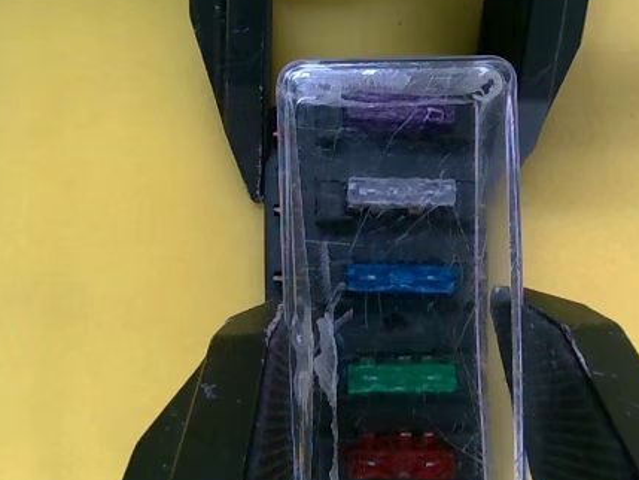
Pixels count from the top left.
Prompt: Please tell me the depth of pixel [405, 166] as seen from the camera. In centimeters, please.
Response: It's roughly 10 centimeters from the lens.

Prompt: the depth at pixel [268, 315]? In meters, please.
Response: 0.09 meters, roughly.

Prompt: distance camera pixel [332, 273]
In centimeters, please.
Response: 10 centimeters or so.

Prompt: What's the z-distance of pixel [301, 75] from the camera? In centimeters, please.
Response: I'd say 10 centimeters.

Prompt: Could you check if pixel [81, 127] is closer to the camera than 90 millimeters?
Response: no

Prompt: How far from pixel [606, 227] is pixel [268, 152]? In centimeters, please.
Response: I get 8 centimeters.

